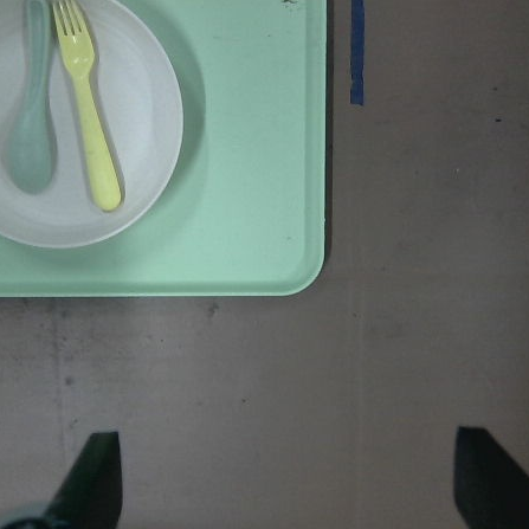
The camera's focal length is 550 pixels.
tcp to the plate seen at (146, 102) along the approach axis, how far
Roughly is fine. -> roughly 28 cm
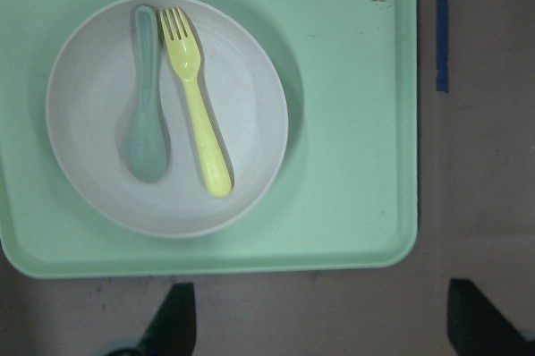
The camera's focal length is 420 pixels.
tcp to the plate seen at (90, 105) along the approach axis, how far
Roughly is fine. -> roughly 20 cm
